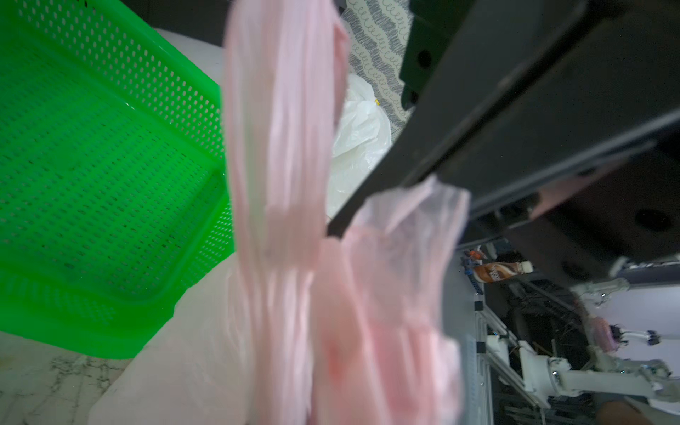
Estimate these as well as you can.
To reach the green basket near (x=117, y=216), the hand has to go left.
The forward offset of the green basket from the gripper's fingertips along the gripper's axis is 17.3 cm.
